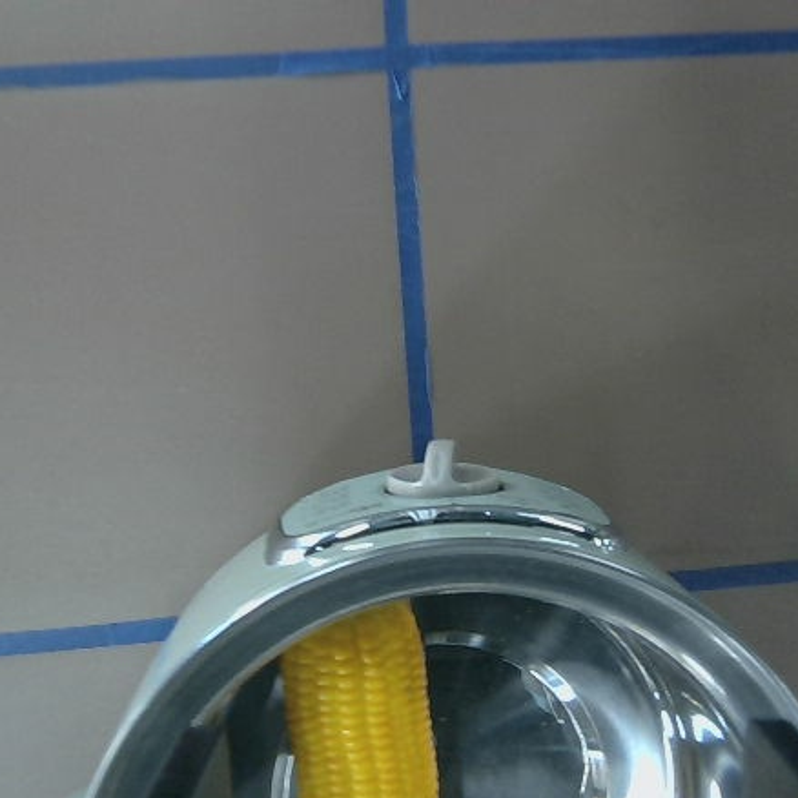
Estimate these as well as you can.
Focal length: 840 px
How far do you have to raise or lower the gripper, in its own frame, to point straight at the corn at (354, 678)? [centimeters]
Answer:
3.2 centimeters down
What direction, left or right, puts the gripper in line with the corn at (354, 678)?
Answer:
left
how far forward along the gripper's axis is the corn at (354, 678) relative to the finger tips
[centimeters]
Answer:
11.0 centimeters
